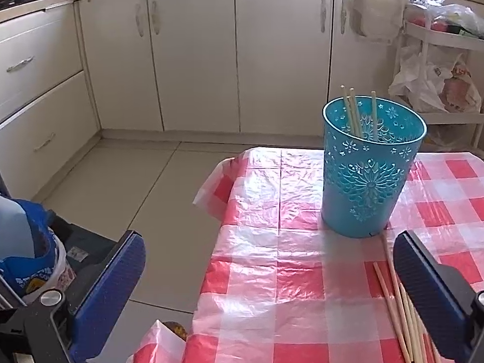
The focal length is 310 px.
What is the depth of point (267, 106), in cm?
130.6
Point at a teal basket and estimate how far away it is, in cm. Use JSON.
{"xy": [365, 172], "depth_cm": 33.5}
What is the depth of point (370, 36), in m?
0.987
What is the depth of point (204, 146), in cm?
143.2
